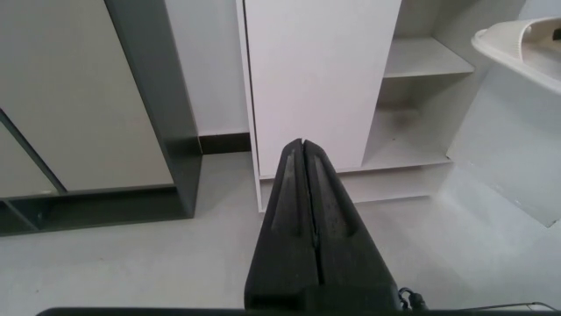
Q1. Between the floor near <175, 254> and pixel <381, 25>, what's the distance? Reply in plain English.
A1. ~59.4 cm

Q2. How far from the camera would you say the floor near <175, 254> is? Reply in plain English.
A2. 62.0 cm.

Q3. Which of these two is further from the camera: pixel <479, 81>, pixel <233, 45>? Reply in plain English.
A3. The more distant is pixel <233, 45>.

